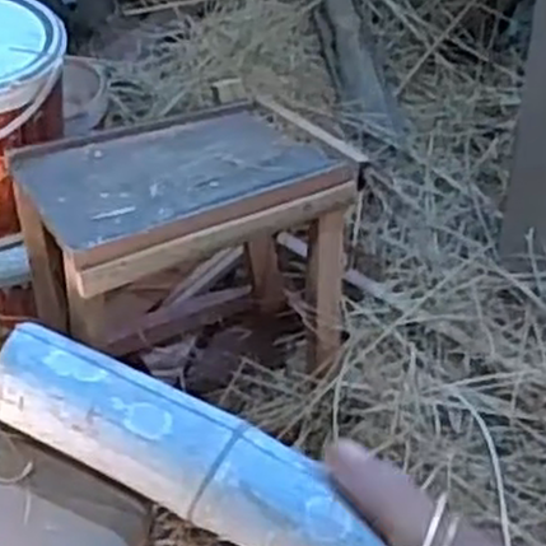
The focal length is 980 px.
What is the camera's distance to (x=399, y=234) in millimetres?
1025

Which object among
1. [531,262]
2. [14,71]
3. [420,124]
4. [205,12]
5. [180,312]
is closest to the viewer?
[14,71]

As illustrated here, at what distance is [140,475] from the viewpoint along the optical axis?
0.74 metres

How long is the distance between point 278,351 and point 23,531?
362mm

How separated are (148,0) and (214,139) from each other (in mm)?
574

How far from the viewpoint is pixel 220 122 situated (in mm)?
927

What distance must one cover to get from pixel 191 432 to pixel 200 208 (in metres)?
0.18

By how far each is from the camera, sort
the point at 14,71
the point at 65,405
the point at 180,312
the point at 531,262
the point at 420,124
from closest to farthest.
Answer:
the point at 65,405
the point at 14,71
the point at 531,262
the point at 180,312
the point at 420,124

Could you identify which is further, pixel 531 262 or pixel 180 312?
pixel 180 312

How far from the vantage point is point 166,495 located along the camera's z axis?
74.0 centimetres

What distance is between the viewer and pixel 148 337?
1.03 metres

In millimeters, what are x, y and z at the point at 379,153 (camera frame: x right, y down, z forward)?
(119, -134, 1095)

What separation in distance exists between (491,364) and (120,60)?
2.122 feet

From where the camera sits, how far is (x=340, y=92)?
1192mm

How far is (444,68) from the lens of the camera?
1.26 meters

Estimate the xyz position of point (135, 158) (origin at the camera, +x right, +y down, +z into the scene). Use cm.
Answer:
(-12.2, -10.1, 86.2)

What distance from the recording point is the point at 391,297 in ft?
3.21

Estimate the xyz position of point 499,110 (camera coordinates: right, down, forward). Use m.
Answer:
(0.271, -0.195, 1.174)

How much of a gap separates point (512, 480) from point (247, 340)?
0.990ft

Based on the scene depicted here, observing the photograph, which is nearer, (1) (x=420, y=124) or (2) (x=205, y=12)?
(1) (x=420, y=124)

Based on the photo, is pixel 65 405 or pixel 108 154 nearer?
pixel 65 405

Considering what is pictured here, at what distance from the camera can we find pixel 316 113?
44.24 inches

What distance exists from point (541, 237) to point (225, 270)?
1.095 feet
